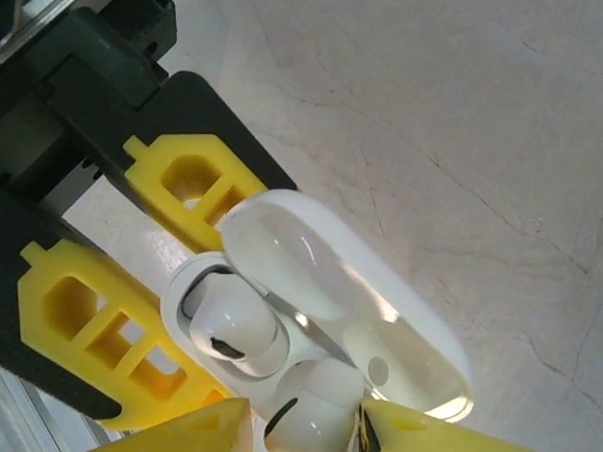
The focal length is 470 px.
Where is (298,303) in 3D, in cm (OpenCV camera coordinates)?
(-0.1, 1.5, 9.3)

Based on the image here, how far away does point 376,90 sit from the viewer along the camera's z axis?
280 millimetres

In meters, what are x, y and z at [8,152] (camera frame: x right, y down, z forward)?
(-0.059, -0.015, 0.094)

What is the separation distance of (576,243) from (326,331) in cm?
21.0

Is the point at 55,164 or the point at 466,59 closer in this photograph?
the point at 55,164

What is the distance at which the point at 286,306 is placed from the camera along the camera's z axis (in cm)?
9.3

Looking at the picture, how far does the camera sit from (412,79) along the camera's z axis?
10.84 inches

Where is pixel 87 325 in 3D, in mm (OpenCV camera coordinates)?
(-42, 20, 91)

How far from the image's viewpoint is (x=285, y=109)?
11.46 inches

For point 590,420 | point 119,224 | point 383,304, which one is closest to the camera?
point 383,304

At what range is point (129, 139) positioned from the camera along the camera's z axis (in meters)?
0.09

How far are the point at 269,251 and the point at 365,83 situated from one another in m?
0.21

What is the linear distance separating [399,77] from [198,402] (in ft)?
0.75

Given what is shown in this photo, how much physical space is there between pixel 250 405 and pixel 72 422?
0.909ft

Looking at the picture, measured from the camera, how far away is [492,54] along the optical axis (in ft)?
0.87

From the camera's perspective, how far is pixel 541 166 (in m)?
0.26

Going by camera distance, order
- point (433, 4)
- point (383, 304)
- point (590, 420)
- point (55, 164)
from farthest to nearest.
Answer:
1. point (433, 4)
2. point (590, 420)
3. point (55, 164)
4. point (383, 304)

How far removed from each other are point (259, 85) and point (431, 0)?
4.41 inches

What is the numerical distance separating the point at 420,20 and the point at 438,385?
0.799 ft

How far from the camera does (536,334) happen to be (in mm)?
249

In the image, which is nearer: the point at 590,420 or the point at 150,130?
the point at 150,130

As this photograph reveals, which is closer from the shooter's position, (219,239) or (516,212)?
(219,239)

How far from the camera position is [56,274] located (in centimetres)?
8.7
